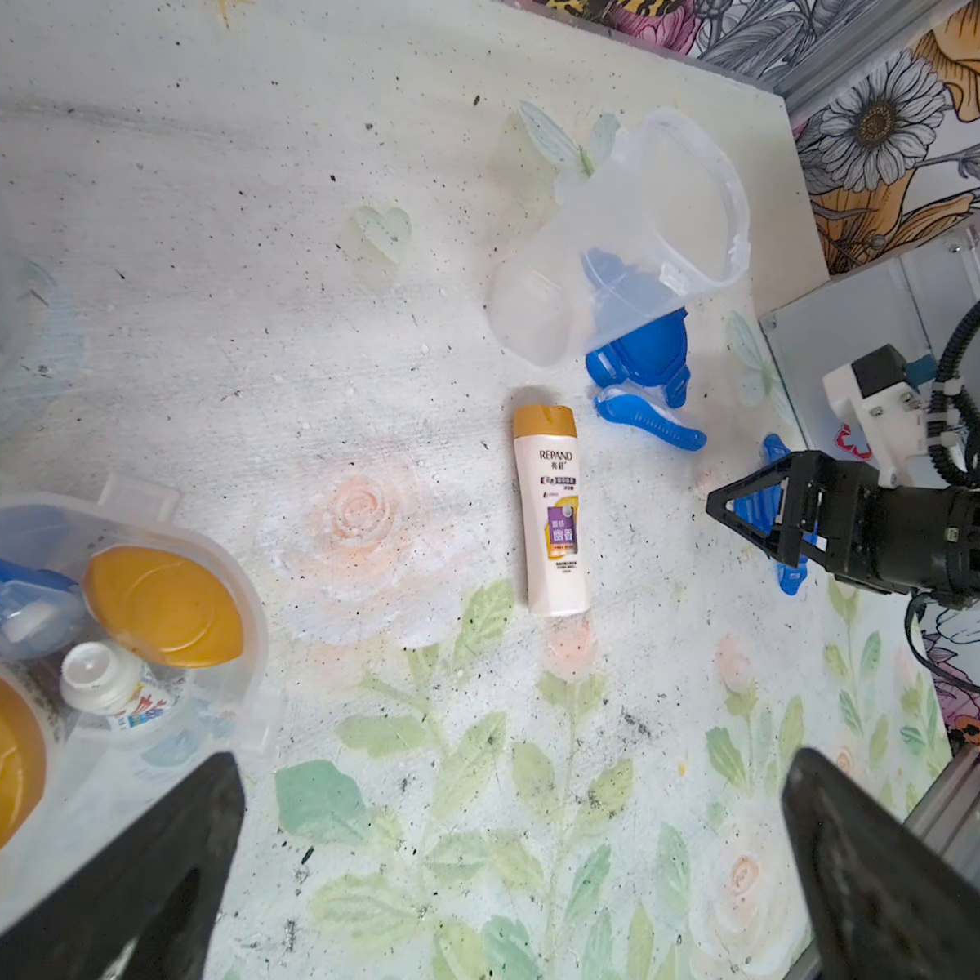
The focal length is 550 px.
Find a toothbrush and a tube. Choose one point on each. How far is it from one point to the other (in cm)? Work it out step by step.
Toothbrush: pixel (13, 603), depth ≈ 13.3 cm
Tube: pixel (111, 683), depth ≈ 14.9 cm
Offset in the image plane ≈ 2.7 cm
Depth offset = 14.9 - 13.3 = 1.6 cm
Total distance = √(offset in the image plane² + depth offset²) = √(2.7² + 1.6²) = 3.1 cm
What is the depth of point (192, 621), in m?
0.139
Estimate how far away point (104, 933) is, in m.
0.065
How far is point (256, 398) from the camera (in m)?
0.271
